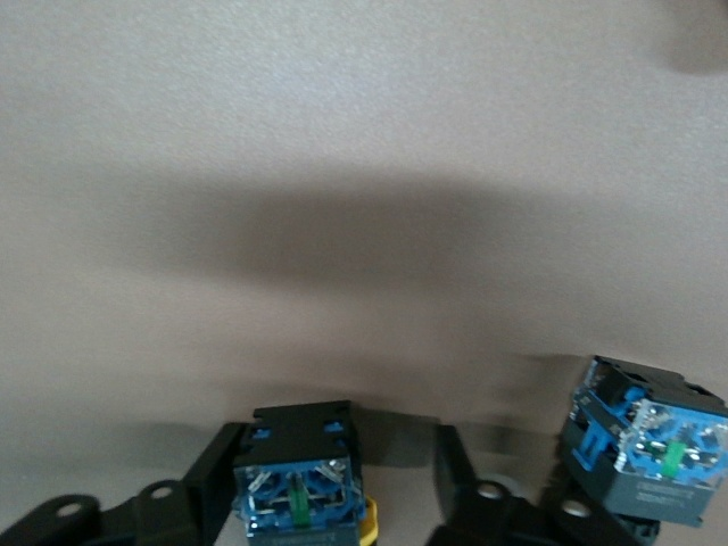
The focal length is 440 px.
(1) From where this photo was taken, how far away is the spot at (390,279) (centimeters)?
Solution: 14.0 cm.
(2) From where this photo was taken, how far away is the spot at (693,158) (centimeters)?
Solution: 13.3 cm.
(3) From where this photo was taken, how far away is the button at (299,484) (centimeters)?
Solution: 12.7 cm.
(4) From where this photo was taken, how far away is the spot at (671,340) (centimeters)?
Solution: 15.2 cm.
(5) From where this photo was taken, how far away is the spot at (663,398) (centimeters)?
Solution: 12.8 cm.
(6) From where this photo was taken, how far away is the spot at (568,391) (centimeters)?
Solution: 15.6 cm.
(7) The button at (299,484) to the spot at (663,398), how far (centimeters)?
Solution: 10.9 cm.
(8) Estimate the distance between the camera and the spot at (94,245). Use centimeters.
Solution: 13.2 cm.
